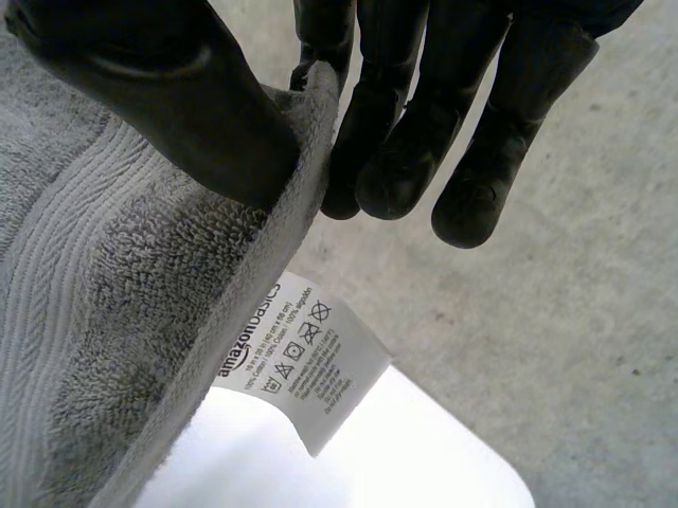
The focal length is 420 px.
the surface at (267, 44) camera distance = 26 inches
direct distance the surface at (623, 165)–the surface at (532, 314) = 9 inches
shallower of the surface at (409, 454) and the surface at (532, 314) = the surface at (409, 454)
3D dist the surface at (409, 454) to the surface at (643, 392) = 12 inches
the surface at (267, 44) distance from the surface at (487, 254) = 19 inches
